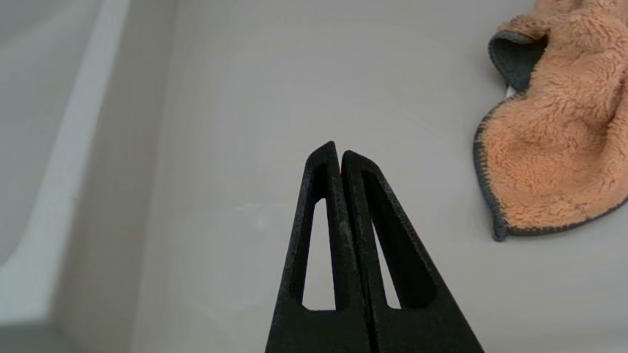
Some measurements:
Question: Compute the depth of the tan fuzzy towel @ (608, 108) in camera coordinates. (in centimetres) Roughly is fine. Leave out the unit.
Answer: 22

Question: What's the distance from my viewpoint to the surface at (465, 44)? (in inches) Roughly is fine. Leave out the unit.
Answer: 11

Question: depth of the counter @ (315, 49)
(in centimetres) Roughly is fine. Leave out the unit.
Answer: 29

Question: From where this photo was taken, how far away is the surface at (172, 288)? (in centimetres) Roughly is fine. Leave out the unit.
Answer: 21

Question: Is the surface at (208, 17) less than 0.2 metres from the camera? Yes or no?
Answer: No.

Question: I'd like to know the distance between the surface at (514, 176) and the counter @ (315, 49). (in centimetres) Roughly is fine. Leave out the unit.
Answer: 14

